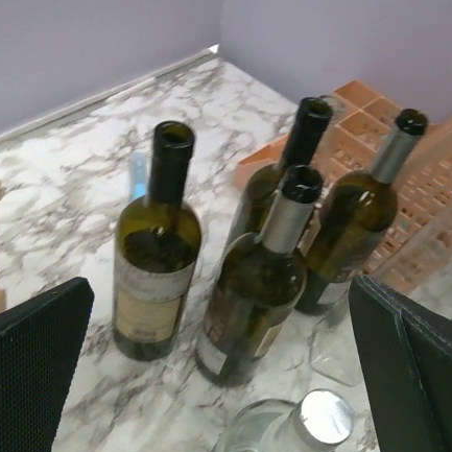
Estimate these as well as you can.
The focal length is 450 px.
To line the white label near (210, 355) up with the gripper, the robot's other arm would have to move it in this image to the right.
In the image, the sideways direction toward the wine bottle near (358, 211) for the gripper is right.
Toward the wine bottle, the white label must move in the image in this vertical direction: up.
